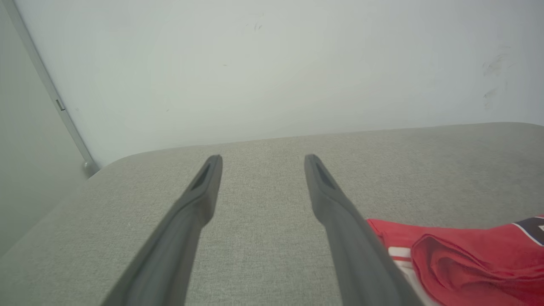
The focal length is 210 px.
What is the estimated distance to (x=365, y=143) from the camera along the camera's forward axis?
430 mm

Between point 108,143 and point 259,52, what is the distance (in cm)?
62.4

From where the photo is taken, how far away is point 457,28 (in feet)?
1.866

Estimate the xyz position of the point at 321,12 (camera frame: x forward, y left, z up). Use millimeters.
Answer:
(550, -131, 356)

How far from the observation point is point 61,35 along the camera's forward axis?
0.566 meters

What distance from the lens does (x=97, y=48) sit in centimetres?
58.5

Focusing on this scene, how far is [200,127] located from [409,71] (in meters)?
0.677

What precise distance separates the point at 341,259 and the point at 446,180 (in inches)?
13.27

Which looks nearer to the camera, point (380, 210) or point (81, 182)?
point (380, 210)

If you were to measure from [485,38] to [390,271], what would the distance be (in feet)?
2.857

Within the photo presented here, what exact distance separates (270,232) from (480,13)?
0.814m

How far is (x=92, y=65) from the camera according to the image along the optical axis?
1.995ft

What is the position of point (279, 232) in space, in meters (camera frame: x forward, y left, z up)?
(0.251, -0.009, -0.104)

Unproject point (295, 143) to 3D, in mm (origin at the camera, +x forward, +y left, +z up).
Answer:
(465, -51, 6)

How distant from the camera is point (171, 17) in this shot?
21.81 inches

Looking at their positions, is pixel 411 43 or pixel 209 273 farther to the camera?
pixel 411 43

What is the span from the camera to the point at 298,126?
700 millimetres

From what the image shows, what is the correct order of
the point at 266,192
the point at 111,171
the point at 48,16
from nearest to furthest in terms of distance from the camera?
the point at 266,192, the point at 111,171, the point at 48,16

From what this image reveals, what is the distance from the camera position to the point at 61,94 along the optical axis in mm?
648

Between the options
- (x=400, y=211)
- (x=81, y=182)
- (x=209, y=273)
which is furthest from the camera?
(x=81, y=182)

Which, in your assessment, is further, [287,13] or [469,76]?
[469,76]

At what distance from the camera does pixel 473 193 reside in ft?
0.905

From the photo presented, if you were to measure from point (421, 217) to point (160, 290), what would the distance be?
0.291 metres
